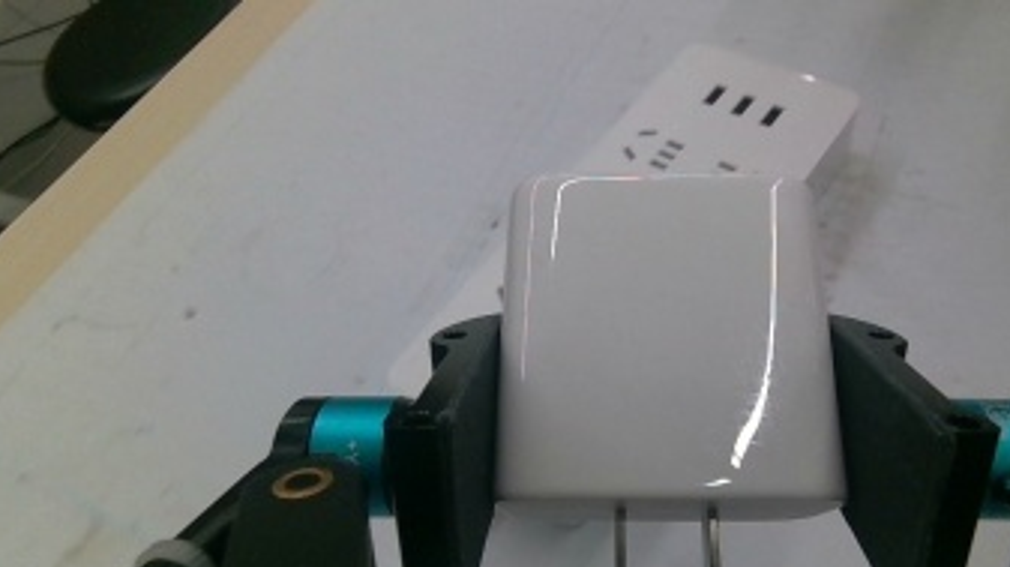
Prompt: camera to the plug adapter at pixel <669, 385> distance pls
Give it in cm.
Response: 9.1 centimeters.

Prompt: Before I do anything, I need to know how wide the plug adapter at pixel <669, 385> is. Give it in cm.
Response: 4.7 centimeters.

